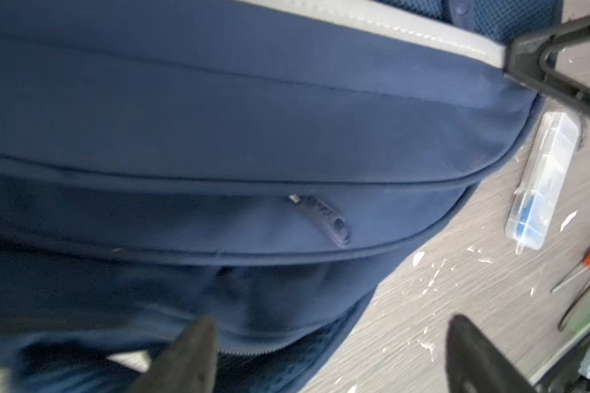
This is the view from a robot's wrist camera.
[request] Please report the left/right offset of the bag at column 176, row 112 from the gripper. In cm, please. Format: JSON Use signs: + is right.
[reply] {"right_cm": -4.3}
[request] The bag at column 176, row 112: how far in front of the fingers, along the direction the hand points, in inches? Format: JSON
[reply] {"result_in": 1.3}
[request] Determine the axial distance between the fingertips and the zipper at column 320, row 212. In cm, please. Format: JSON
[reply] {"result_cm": 4.0}
